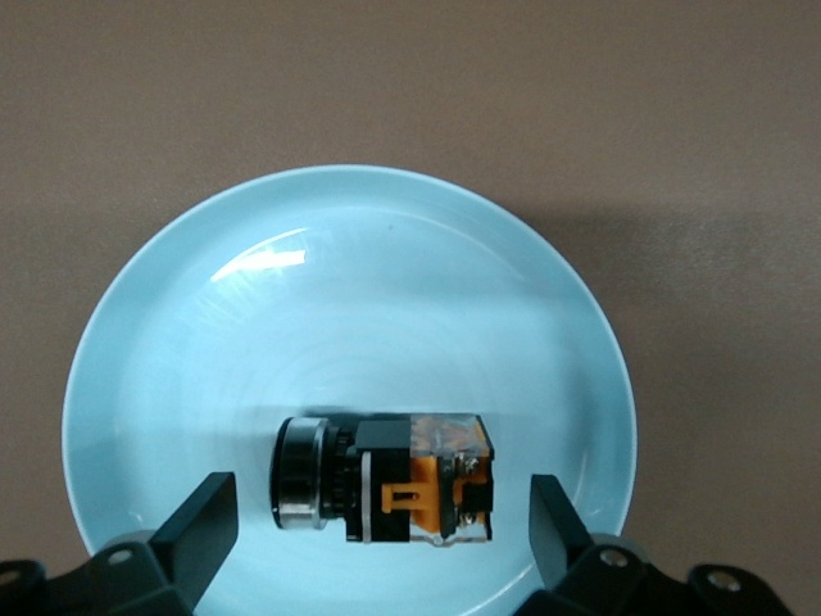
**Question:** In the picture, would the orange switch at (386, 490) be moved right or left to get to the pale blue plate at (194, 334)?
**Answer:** left

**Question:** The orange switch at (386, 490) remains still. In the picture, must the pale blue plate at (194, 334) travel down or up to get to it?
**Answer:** down

